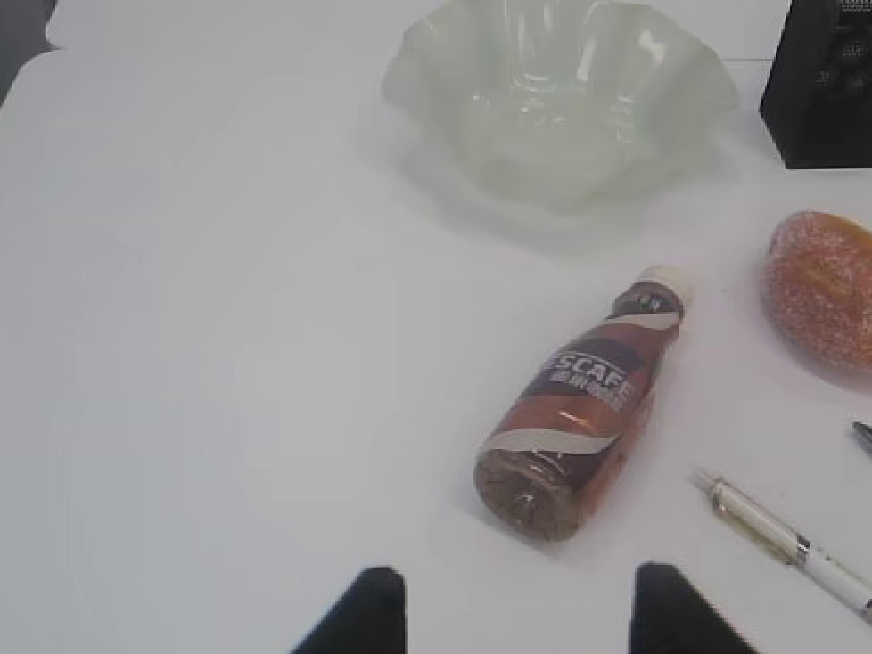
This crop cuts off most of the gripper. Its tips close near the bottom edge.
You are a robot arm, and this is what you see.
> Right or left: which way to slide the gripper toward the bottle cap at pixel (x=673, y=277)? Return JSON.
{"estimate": "right"}
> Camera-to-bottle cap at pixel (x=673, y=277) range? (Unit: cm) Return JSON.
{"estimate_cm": 46.8}
